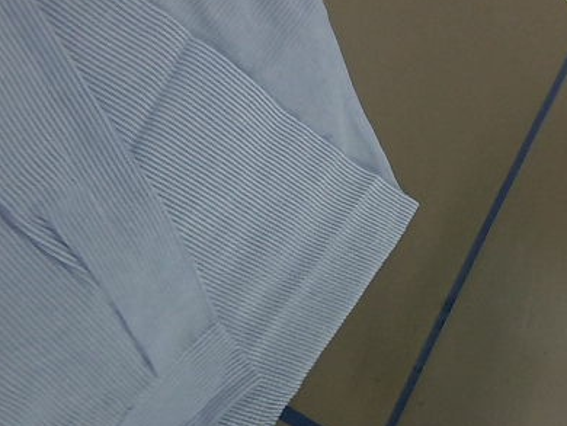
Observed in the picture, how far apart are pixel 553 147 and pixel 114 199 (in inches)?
15.62

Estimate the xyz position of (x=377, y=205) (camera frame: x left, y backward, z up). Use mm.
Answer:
(-60, -430, 5)

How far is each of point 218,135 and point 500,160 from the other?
0.263m

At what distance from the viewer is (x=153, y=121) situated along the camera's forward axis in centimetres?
32.9

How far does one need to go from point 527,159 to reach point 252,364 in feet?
0.984

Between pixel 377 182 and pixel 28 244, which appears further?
pixel 377 182

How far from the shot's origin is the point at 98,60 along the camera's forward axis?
310 mm

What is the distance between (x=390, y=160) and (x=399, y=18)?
89mm

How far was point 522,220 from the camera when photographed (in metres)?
0.550

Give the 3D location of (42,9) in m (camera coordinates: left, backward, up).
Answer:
(0.101, -0.293, 0.085)

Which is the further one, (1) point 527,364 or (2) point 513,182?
(1) point 527,364

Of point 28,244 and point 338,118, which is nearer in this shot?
point 28,244

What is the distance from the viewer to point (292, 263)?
39.0cm

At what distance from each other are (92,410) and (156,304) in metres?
0.058

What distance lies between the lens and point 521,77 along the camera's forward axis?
0.528 metres

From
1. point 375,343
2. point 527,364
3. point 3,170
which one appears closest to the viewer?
point 3,170

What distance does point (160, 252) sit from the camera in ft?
1.101

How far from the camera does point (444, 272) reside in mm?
490

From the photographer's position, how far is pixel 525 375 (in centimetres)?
57.7

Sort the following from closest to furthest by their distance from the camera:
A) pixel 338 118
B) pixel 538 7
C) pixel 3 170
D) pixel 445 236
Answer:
1. pixel 3 170
2. pixel 338 118
3. pixel 445 236
4. pixel 538 7

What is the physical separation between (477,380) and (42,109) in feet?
1.284

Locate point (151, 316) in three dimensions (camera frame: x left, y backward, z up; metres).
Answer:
(0.065, -0.334, -0.051)

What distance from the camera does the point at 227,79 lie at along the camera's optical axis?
353 millimetres
